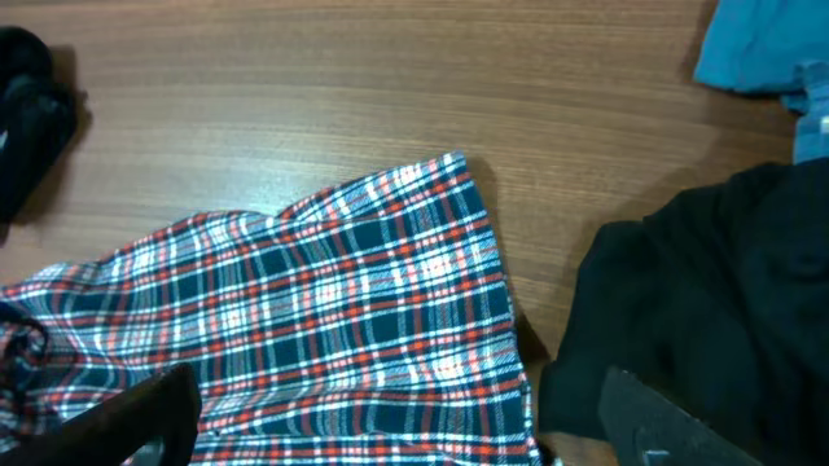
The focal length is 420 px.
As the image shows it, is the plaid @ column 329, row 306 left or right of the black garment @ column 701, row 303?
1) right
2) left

2) left

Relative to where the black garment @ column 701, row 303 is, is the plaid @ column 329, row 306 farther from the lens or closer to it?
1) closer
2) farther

2) farther

